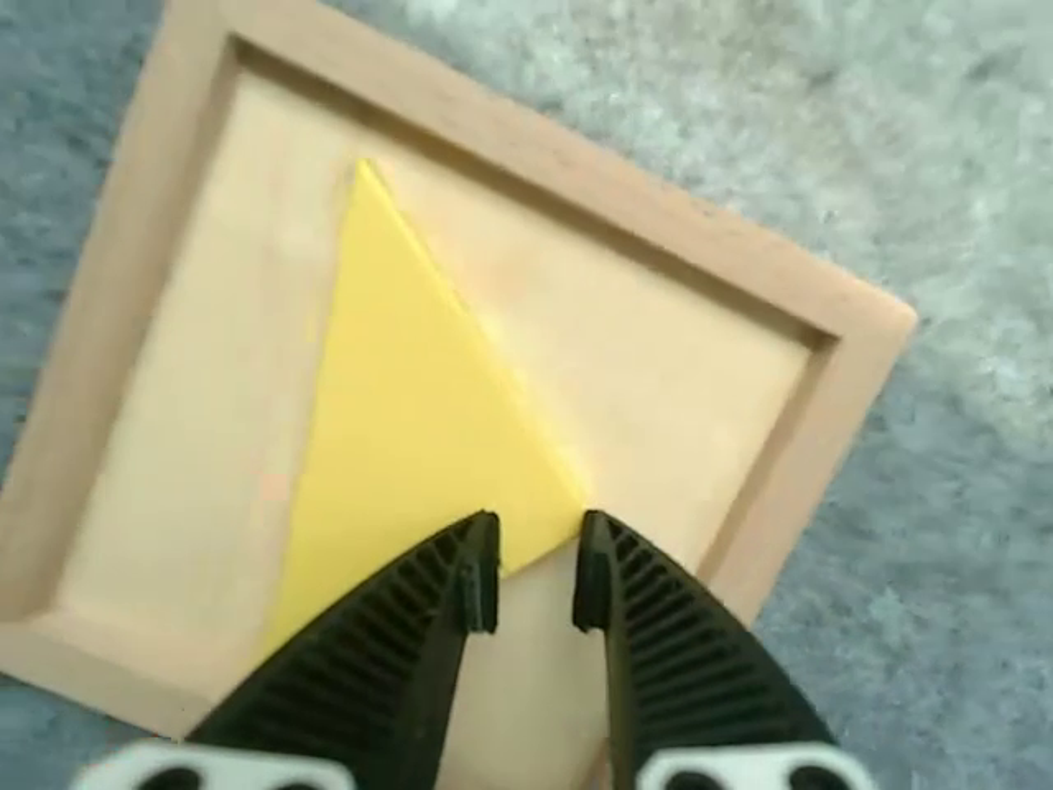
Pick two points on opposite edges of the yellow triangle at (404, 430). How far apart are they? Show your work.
Actual size ≈ 4.3 cm
Endpoints: (313, 412), (573, 464)
Size in the image = sqrt((573 - 313)^2 + (464 - 412)^2) = 265 px
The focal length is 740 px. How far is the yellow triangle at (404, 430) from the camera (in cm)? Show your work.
Depth = focal length * actual size / size in the image = 740 * 4.3 / 265 = 12.0 cm
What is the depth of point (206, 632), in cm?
12.9
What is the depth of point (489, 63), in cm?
11.2
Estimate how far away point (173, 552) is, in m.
0.125
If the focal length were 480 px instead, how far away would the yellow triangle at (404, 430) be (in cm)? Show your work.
Depth = focal length * actual size / size in the image = 480 * 4.3 / 265 = 7.8 cm
